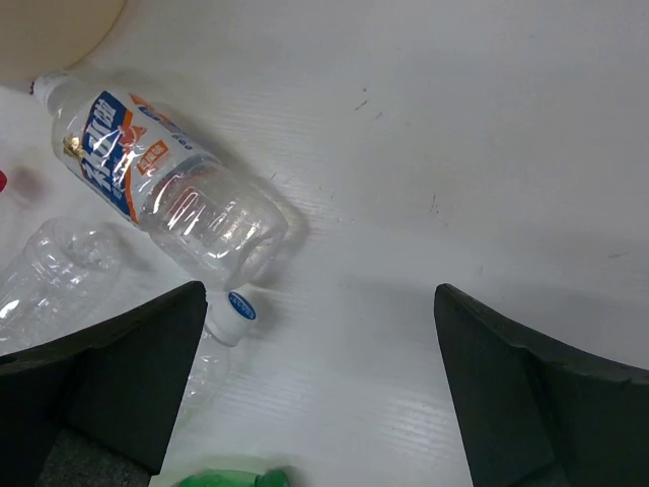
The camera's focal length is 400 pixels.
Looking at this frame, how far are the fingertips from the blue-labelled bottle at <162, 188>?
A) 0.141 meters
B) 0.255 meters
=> A)
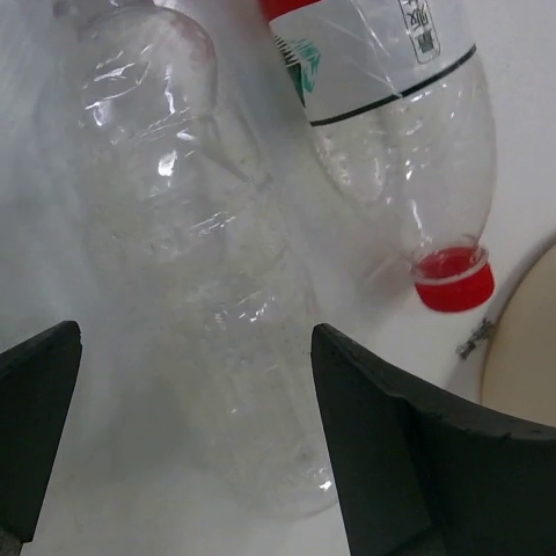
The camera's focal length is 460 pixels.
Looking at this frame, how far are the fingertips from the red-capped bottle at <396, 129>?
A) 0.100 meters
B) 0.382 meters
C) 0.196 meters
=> A)
